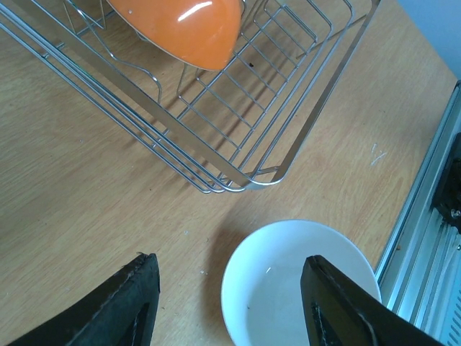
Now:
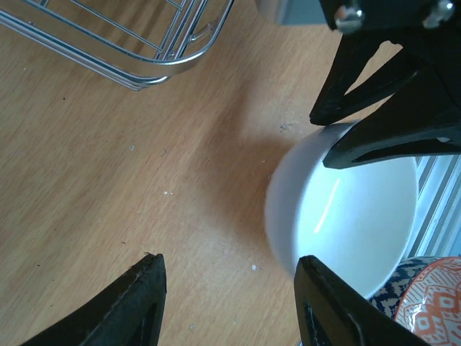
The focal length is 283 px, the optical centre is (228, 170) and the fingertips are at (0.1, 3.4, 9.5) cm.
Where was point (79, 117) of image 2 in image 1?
[156, 204]
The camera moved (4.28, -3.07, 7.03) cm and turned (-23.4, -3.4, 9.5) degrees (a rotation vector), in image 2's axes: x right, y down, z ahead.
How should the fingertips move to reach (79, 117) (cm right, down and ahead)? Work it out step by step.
Match in image 1: (156, 204)
Lens distortion: small
Corrected for the turn = (156, 204) rotated by (23.4, 3.4, -9.5) degrees = (169, 97)
Disparity in x = 169 - 79 = 90 px
Pixels from centre = 169 - 228 = -59 px
Depth = (focal length * move right - pixels from centre * move ahead) / disparity = (283 * 4.28 - (-59) * 7.03) / 90 = (1211.24 - (-414.77)) / 90 = 1626.01 / 90 = 18.1 cm
Right of the camera = (x - centre x) * depth / focal length = (79 - 228) * 18.1 / 283 = -9.5 cm
Down from the camera = (y - centre y) * depth / focal length = (117 - 170) * 18.1 / 283 = -3.4 cm
From the fingertips = (right, down, depth) - fingertips = (-9.5, -3.4, 18.1) - (0.1, 3.4, 9.5) = (-9.6, -6.8, 8.6) cm
Between the fingers? no
